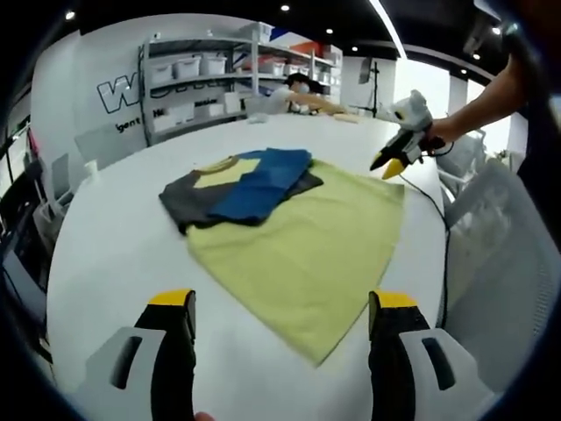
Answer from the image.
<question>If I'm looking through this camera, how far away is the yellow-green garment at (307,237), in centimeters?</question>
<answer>23.5 centimeters or so.</answer>
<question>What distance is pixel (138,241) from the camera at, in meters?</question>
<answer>I'd estimate 0.220 meters.</answer>
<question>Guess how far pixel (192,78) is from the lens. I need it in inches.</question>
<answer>I'd estimate 59.1 inches.</answer>
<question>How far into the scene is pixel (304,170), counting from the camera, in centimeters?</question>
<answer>That's 39.4 centimeters.</answer>
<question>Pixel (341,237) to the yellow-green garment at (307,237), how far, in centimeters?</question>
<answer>They're about 4.6 centimeters apart.</answer>
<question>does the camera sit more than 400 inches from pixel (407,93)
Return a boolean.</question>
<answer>false</answer>
